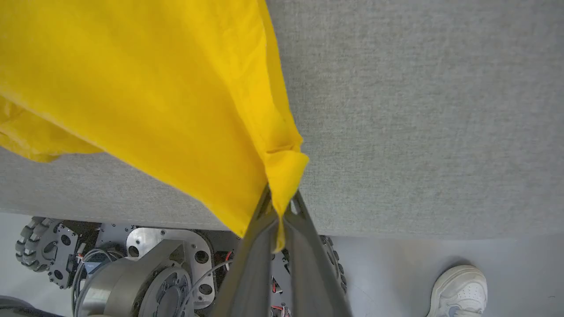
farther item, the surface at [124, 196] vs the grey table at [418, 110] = The surface at [124, 196].
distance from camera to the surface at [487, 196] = 0.13 meters.
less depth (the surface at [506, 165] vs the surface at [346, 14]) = The surface at [346, 14].
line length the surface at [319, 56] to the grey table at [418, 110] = 0.06 meters.
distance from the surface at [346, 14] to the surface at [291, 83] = 0.04 meters.
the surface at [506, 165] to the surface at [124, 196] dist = 0.24 meters.
